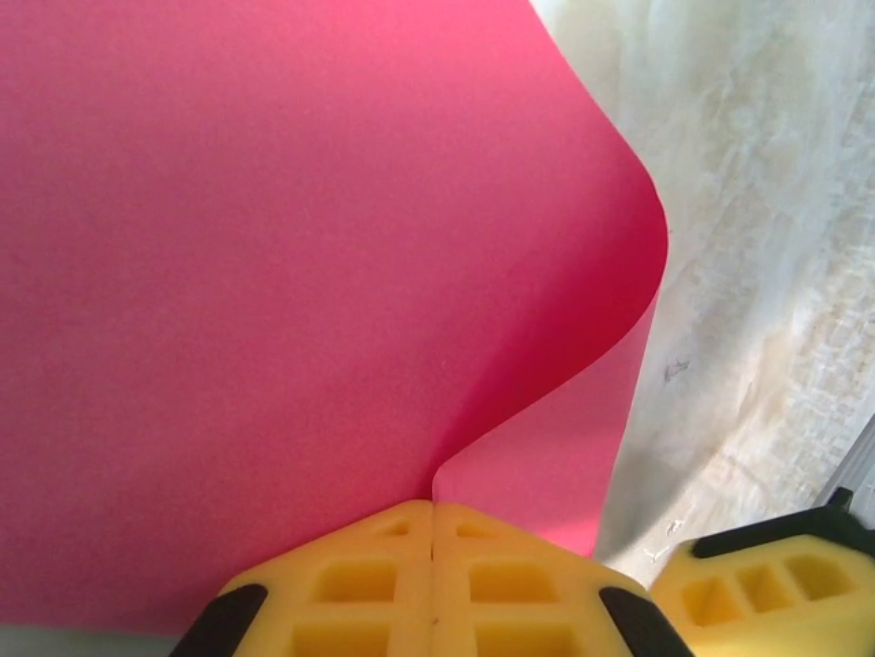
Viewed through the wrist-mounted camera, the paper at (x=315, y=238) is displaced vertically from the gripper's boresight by five centimetres up.
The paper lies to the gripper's left.
